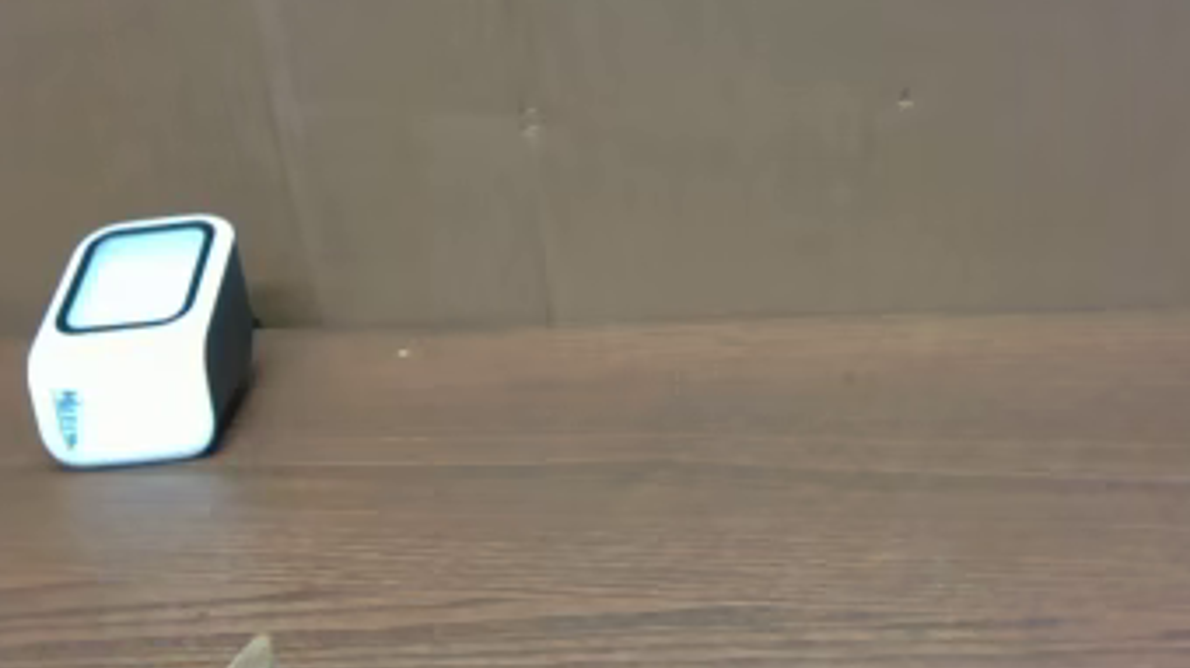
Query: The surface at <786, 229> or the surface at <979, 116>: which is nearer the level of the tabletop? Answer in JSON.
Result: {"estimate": "surface at <786, 229>"}
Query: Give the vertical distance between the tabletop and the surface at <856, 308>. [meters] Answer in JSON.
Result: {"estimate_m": 0.000}
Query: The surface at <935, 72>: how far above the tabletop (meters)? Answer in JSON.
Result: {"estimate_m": 0.127}
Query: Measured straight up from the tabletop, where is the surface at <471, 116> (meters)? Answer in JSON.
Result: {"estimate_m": 0.121}
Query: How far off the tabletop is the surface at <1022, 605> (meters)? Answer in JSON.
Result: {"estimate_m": 0.000}
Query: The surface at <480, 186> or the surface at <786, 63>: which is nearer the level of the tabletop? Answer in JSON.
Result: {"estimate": "surface at <480, 186>"}
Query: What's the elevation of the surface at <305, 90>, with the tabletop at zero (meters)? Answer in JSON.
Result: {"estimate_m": 0.142}
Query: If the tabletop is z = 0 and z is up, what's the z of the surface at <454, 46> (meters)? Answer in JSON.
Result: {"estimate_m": 0.159}
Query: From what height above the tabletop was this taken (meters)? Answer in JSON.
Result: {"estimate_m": 0.256}
